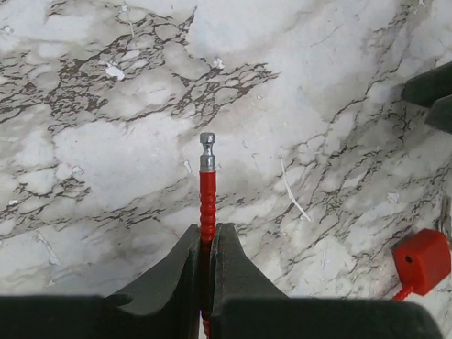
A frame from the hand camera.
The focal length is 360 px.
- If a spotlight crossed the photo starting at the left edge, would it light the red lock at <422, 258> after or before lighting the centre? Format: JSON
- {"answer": "after"}
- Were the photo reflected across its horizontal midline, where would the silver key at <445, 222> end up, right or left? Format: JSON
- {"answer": "right"}
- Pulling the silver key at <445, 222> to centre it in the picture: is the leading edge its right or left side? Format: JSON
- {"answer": "left"}
